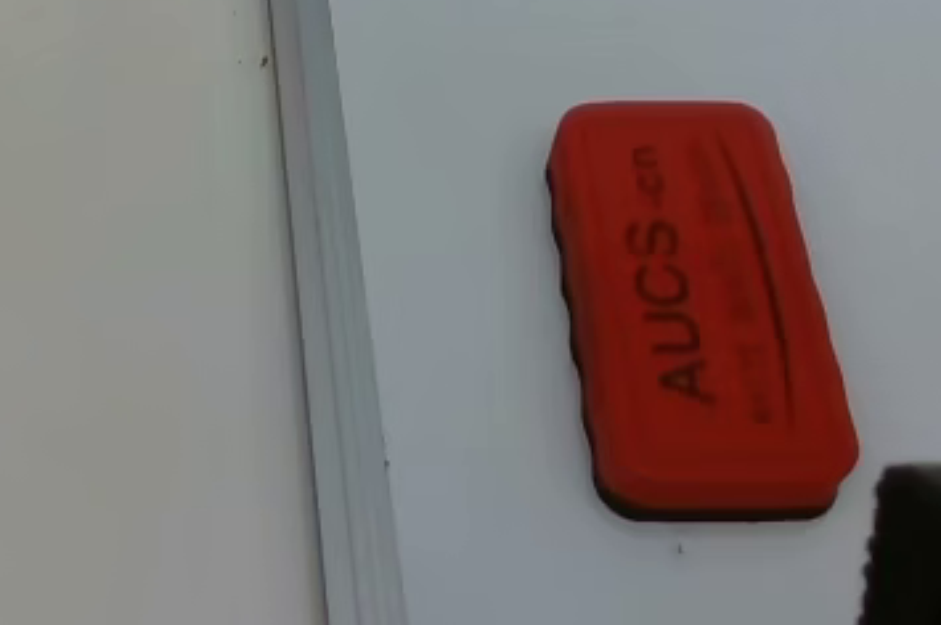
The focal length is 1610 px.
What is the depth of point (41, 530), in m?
0.328
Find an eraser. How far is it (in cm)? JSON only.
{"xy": [701, 311], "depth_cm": 33.0}
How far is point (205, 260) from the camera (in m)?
0.367
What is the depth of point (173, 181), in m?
0.380
